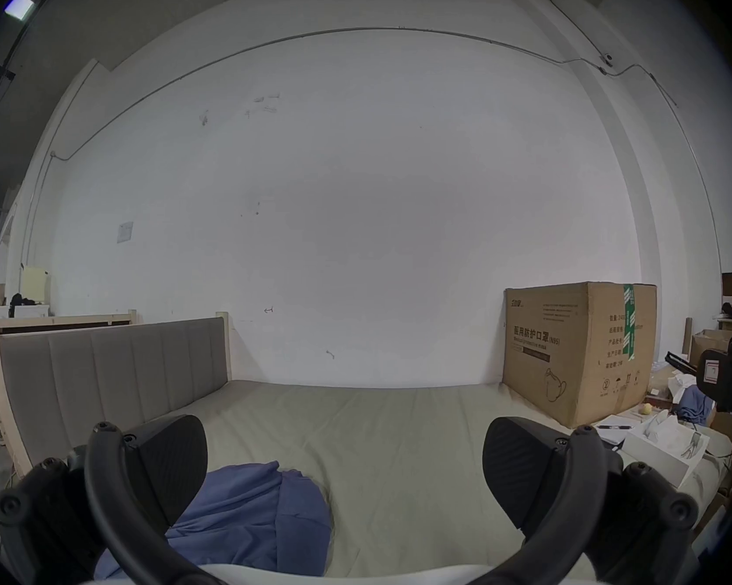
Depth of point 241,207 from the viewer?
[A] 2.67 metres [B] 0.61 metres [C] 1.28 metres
C
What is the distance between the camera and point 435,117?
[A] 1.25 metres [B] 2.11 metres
A
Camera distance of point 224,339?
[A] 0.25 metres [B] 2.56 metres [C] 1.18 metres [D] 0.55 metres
C
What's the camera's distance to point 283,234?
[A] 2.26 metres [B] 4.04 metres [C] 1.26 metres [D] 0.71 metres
C
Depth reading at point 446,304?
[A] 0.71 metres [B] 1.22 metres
B
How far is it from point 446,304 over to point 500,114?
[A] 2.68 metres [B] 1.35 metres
B
